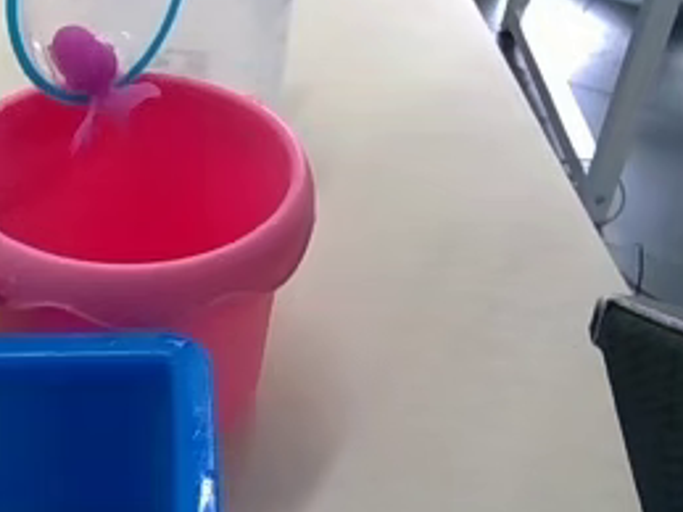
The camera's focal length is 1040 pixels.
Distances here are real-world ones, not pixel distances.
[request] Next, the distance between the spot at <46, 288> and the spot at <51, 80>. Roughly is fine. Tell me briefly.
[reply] About 0.08 m.
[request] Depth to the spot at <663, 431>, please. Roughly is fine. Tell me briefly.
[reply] The depth is 0.09 m.
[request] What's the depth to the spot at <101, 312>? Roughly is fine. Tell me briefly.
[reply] Around 0.27 m.
